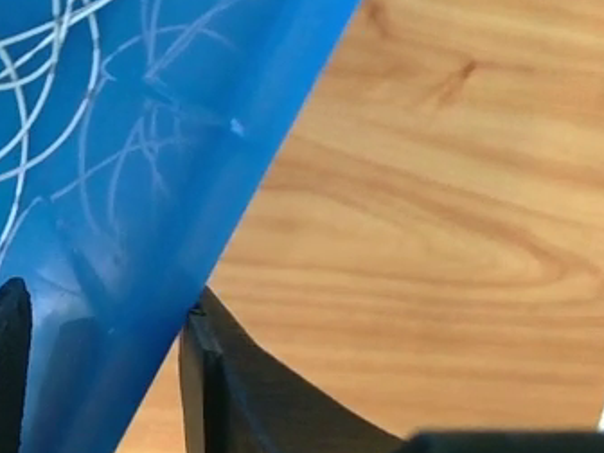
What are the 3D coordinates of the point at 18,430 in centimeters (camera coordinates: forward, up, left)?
(12.6, -3.5, 4.8)

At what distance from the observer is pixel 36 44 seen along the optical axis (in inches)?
8.05

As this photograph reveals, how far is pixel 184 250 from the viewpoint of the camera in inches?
5.13

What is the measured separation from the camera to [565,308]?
31.4 cm

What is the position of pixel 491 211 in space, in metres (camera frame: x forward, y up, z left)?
(0.288, 0.006, -0.064)

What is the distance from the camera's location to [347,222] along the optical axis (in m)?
0.266

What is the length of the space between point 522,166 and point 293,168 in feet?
0.282

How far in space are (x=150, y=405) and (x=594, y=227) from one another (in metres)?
0.174

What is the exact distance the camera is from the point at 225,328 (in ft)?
0.390

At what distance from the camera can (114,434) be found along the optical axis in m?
0.131

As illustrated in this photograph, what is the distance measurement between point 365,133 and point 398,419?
0.108 meters

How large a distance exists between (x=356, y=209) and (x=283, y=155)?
3.3 centimetres

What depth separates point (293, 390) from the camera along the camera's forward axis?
95mm

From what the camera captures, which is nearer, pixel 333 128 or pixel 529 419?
pixel 333 128

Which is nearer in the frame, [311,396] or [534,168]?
[311,396]

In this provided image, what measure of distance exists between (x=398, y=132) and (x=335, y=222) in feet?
0.118

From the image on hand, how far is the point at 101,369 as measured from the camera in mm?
129

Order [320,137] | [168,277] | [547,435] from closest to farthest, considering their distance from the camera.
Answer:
[547,435]
[168,277]
[320,137]

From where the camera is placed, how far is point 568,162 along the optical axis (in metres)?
0.297

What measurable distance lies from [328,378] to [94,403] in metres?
0.159

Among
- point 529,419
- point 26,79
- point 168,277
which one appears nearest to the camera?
point 168,277

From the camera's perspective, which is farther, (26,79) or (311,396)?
(26,79)

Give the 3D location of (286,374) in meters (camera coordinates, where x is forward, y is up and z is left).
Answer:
(0.100, -0.019, 0.002)
